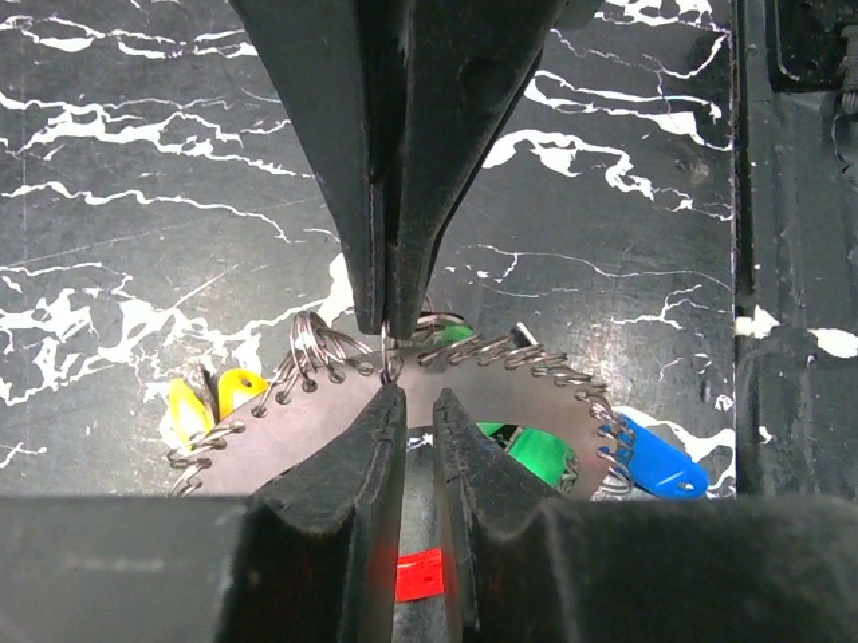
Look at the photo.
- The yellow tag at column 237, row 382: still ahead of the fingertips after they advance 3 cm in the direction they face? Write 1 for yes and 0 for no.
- 1
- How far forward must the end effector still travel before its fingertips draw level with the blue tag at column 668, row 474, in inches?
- Approx. 0.2 in.
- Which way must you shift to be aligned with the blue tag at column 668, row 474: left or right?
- Right.
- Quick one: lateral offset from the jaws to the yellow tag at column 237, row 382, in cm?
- 6.9 cm left.
